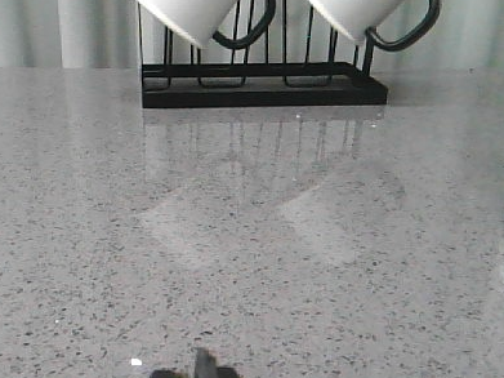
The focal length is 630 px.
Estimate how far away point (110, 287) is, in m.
0.288
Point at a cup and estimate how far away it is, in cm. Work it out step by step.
Location: (356, 8)
Edges: (324, 17), (437, 17)
Span in pixels = 437 - 324 = 113 px
True span ≈ 9.1 cm
Depth = focal length * true span / span in pixels = 630 * 9.1 / 113 = 50.7 cm
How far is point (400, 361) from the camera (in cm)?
23.9
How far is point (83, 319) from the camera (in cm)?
26.5
